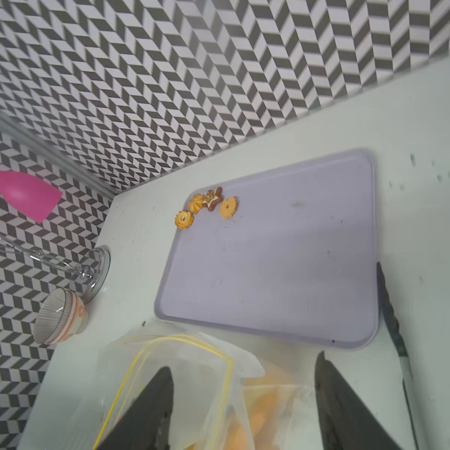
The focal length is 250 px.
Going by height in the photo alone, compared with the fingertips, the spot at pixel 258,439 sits lower.
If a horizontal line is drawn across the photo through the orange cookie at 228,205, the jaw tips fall below it.
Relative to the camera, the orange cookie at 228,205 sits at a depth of 460 millimeters.
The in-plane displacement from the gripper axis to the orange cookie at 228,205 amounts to 19 millimeters to the right and 80 millimeters down.
